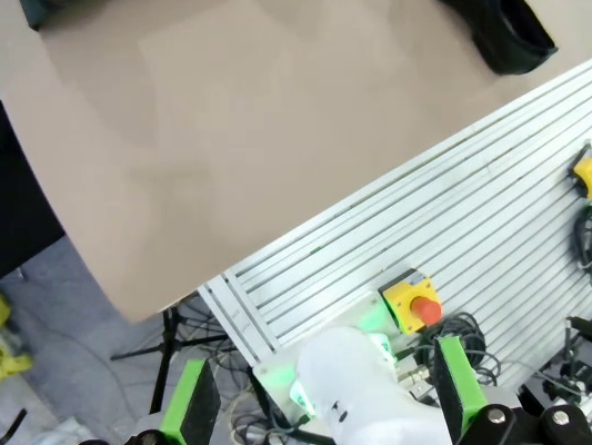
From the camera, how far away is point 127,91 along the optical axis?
0.40m

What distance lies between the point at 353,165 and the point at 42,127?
36.6 cm

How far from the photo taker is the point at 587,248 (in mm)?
713

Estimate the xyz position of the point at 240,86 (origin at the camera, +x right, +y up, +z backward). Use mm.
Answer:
(-63, 151, -428)

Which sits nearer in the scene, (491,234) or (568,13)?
(568,13)

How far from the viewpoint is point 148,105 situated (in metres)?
0.41

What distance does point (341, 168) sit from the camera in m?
0.46

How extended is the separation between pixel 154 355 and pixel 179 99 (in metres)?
1.19

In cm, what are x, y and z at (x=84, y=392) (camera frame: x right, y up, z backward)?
(-82.6, -63.7, -131.0)

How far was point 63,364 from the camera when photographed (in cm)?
128.0

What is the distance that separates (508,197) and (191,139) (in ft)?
1.88

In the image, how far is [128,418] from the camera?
136.0 cm

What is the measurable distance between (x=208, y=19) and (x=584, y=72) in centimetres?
79.5

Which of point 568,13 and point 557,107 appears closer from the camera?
point 568,13

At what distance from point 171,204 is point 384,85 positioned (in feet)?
0.94

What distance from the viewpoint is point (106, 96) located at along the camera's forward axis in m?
0.40

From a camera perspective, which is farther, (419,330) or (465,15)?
(419,330)

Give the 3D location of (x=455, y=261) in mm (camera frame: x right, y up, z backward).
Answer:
(285, -69, -677)

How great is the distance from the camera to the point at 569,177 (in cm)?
71.0

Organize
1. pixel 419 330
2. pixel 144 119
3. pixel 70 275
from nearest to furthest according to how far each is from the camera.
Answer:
pixel 144 119
pixel 419 330
pixel 70 275

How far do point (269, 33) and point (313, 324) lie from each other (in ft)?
1.43

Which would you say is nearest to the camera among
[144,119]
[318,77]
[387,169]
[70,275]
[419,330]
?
[144,119]

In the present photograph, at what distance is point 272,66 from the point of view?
0.43m
